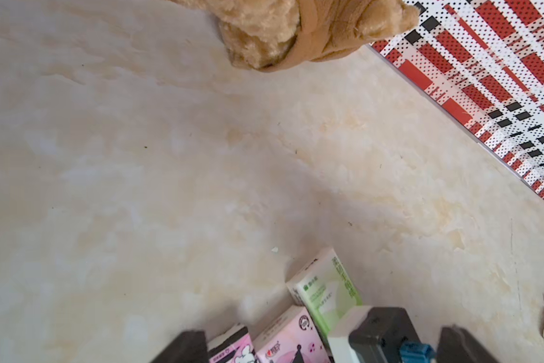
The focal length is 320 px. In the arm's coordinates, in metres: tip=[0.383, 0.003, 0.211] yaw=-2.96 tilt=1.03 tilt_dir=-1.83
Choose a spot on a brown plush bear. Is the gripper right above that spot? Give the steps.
Brown plush bear: pixel (299, 9)
Going straight down, the gripper lands at: (169, 327)
Gap right in the image ≈ 0.041 m
Gap up in the image ≈ 0.233 m
Image right, in the arm's axes = (cos(yaw), sin(yaw)) = (cos(-2.96), sin(-2.96)) = (-0.984, -0.181)
Image up, in the arm's axes = (-sin(yaw), cos(yaw)) = (0.181, -0.984)
Move = gap right · image right + gap up · image up = 0.041 · (-0.984, -0.181) + 0.233 · (0.181, -0.984) = (0.002, -0.237) m
Goal = tip + move = (0.383, 0.003) + (0.002, -0.237) = (0.385, -0.234) m
Length of the move = √(0.002² + (-0.237)²) = 0.237 m
Lined up (within 0.02 m)? 0.237 ≥ 0.02, so no
